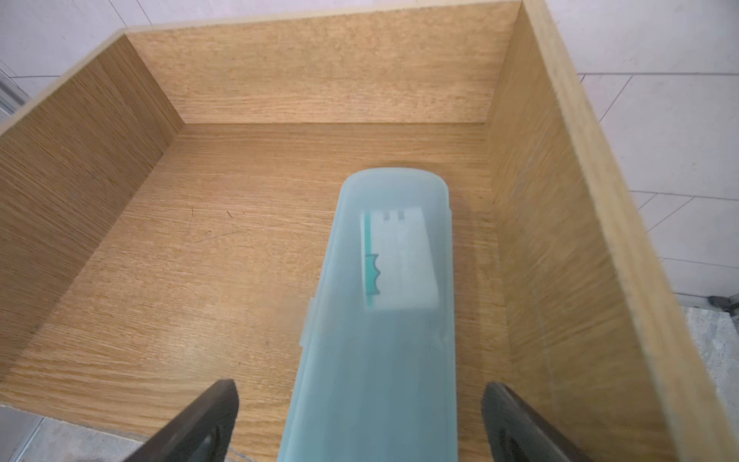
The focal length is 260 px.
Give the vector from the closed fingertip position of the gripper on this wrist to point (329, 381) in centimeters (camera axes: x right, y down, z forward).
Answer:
(-1.5, 1.2, 2.7)

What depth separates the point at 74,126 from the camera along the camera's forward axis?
0.599ft

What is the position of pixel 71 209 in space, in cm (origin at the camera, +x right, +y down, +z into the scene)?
(-20.7, -2.1, 18.5)

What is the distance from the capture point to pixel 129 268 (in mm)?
190

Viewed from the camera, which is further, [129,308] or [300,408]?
[129,308]

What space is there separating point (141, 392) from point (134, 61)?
242 millimetres

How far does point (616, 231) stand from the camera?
77mm

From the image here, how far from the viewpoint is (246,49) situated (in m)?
0.202

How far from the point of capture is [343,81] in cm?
20.9

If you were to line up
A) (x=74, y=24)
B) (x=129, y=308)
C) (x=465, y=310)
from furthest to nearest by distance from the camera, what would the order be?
(x=74, y=24)
(x=129, y=308)
(x=465, y=310)

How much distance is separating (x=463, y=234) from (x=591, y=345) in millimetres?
97

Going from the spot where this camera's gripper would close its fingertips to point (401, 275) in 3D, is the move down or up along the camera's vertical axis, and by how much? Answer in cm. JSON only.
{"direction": "up", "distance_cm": 3.3}

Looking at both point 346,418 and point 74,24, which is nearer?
point 346,418

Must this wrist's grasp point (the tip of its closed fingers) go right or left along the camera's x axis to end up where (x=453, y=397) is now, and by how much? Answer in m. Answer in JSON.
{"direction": "right", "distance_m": 0.041}

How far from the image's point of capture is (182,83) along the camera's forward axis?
0.771ft

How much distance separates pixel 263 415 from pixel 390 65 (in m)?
0.226

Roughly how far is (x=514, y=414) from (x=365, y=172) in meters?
0.149

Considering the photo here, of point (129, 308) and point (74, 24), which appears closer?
point (129, 308)

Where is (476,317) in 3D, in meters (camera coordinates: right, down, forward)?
(0.065, 0.040, 0.145)

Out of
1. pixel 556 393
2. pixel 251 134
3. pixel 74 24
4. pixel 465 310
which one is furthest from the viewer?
pixel 74 24

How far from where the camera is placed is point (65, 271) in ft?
0.604

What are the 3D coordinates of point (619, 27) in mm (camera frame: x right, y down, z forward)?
(210, -160, 210)

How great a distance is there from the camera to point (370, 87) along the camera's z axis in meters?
0.209

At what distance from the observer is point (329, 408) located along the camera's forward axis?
11.7 centimetres

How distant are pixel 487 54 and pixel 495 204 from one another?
0.316ft

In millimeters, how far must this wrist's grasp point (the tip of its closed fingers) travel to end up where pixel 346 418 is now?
31

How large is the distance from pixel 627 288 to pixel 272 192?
0.676 feet
